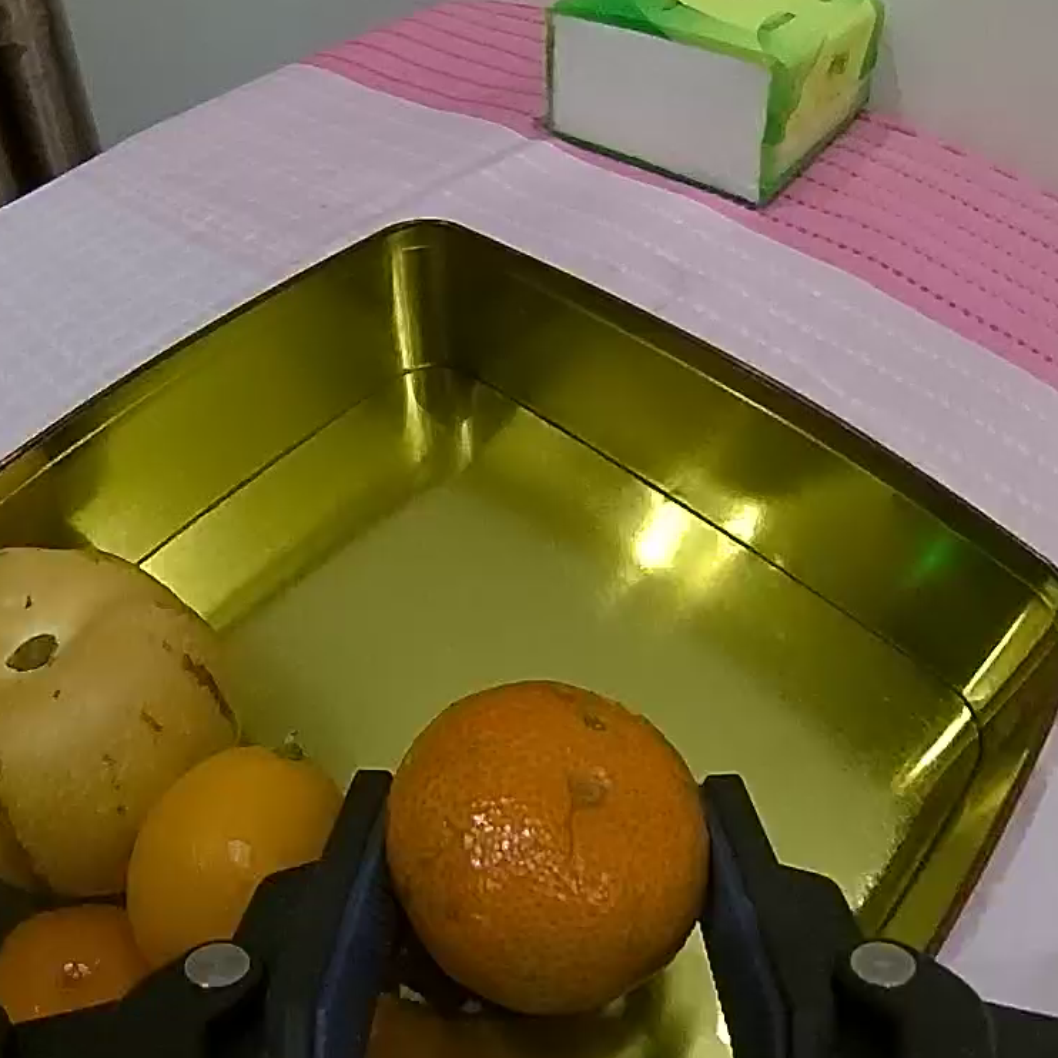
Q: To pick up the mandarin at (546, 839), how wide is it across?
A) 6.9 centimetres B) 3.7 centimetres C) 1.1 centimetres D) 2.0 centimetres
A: B)
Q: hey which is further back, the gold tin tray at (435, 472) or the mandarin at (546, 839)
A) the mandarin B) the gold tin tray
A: B)
